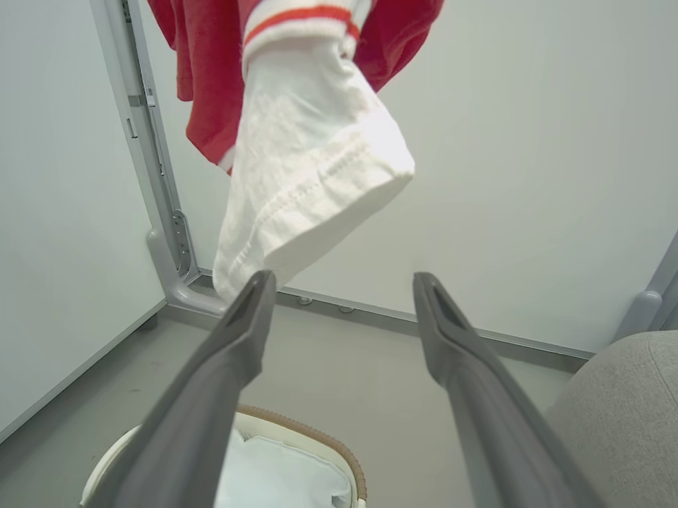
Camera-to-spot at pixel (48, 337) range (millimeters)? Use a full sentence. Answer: Seen from the camera, the spot at pixel (48, 337) lies at a depth of 542 mm.
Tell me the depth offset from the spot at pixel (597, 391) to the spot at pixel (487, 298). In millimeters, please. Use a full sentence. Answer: The distance from the camera to the spot at pixel (487, 298) exceeds that to the spot at pixel (597, 391) by 322 mm.
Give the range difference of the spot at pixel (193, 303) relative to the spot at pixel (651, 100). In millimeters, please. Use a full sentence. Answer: The depth of the spot at pixel (193, 303) minus the depth of the spot at pixel (651, 100) comes out to 296 mm.
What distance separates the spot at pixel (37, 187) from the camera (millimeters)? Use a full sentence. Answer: The distance between the camera and the spot at pixel (37, 187) comes out to 489 mm.
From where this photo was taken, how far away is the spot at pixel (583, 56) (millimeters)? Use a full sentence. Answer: The spot at pixel (583, 56) is at a depth of 467 mm.
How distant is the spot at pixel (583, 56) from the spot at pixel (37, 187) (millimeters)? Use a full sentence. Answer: The spot at pixel (37, 187) and the spot at pixel (583, 56) are 800 mm apart.
